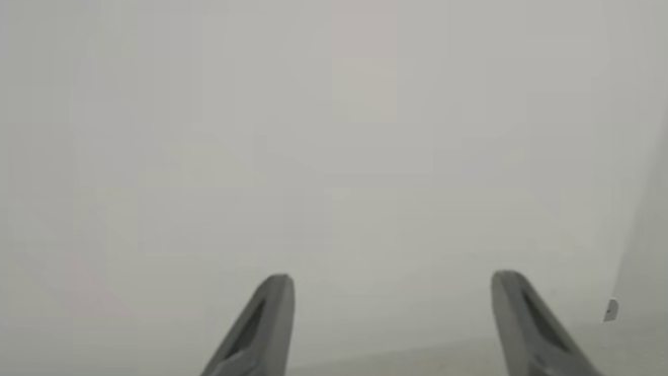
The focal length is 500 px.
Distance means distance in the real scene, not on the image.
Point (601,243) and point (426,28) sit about 41 cm from each other.
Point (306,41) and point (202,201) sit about 17 cm from each other.
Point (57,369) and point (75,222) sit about 14 cm from each other.
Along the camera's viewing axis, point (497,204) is 57 cm out.
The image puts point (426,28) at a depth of 47 cm.
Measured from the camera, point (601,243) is 65 cm away.
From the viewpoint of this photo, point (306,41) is 44 cm away.
